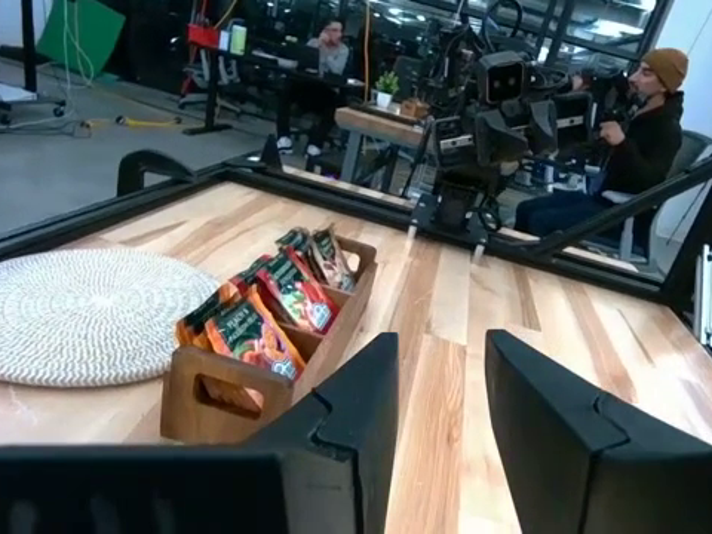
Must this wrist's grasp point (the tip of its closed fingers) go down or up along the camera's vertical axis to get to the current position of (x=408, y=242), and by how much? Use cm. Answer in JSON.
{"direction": "up", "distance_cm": 5.6}

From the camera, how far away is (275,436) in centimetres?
6.3

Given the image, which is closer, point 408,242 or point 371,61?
point 408,242

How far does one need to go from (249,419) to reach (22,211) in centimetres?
257.8

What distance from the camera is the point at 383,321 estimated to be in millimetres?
480

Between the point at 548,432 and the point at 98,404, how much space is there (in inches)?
12.33

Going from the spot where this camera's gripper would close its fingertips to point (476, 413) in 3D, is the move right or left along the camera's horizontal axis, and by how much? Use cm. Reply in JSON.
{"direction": "right", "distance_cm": 7.6}

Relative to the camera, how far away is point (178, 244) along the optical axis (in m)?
0.545

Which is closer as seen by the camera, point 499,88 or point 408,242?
point 499,88

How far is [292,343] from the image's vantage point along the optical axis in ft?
1.134

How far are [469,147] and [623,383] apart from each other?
12.10 inches

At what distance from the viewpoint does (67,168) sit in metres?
2.996

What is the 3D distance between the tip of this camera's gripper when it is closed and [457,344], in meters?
0.371

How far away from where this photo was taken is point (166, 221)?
59.3cm

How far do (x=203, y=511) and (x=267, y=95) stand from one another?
432.3 centimetres

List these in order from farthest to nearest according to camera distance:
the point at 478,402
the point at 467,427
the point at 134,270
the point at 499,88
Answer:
the point at 499,88
the point at 134,270
the point at 478,402
the point at 467,427

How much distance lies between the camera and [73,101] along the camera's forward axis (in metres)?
4.118

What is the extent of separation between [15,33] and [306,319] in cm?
437.1

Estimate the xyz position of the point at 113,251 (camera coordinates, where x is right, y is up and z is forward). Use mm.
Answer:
(-229, 15, 479)

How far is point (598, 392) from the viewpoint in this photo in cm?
7.1

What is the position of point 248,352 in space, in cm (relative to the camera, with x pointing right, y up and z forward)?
(-6.4, -5.2, 29.8)

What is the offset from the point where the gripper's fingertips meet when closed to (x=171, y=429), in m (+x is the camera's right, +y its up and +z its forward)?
(-0.129, -0.076, 0.187)

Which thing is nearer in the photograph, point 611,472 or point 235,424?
point 611,472

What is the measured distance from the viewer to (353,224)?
727mm

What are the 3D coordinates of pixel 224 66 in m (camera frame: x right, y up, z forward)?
(-1.061, 1.645, 4.051)

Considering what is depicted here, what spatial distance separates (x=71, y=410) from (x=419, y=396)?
0.234m

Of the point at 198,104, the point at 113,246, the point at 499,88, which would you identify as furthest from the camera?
the point at 198,104
